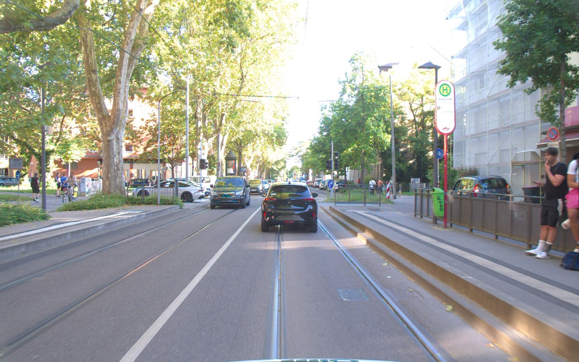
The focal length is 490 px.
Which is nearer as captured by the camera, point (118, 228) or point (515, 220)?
point (515, 220)

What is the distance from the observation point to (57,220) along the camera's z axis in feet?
48.6

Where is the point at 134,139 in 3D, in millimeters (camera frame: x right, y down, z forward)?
(-22327, -5180, 68146)

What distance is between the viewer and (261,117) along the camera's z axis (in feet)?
145

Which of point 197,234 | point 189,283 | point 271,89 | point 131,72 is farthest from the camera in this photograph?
point 271,89

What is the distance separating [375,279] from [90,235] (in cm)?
774

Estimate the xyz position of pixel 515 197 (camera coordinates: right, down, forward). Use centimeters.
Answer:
(449, 38, 989)

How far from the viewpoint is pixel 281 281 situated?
7.41m

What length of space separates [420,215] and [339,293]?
11162 millimetres

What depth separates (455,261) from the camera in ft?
23.7

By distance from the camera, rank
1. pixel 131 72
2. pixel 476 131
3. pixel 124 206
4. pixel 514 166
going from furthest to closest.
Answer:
pixel 476 131
pixel 514 166
pixel 131 72
pixel 124 206

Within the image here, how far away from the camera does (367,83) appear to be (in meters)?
50.5

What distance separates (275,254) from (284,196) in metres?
3.90

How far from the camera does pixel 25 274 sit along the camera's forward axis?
7.89m

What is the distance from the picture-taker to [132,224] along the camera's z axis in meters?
15.1

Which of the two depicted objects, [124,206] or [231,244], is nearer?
[231,244]

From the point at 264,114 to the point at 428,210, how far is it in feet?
101

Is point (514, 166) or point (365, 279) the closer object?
point (365, 279)

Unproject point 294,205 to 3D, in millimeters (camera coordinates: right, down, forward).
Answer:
(-1, 754, 13931)

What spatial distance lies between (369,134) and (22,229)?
3871 centimetres

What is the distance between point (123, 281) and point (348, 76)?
4502 cm

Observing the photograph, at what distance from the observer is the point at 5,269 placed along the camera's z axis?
8.04 m

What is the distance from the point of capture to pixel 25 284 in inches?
286
